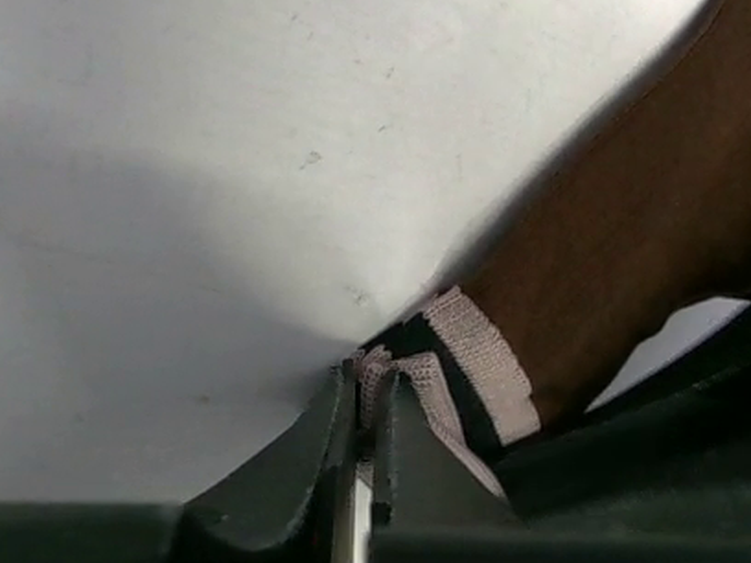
Question: How far are the tips of the gripper jaws from the sock near <669, 212>?
a: 6.4 cm
b: 9.3 cm
Answer: b

